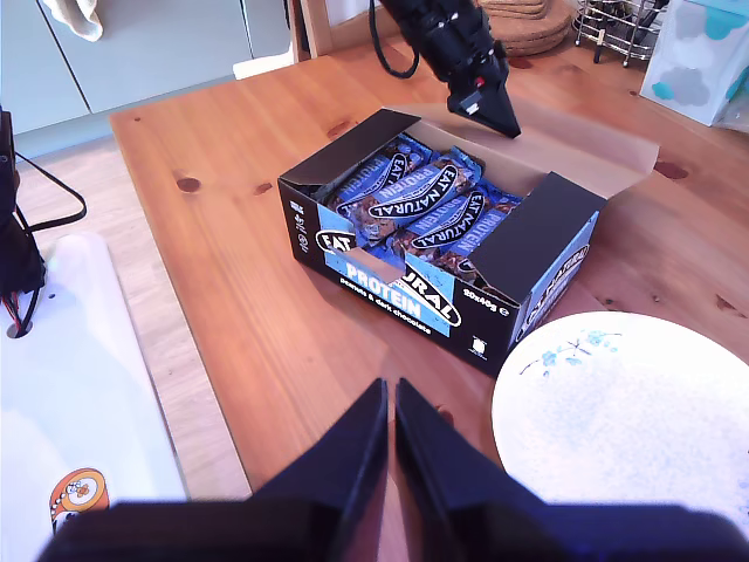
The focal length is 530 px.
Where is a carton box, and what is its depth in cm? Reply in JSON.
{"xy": [568, 163], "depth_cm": 44.2}
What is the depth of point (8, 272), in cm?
43.0
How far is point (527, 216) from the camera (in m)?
0.400
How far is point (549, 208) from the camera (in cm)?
40.5
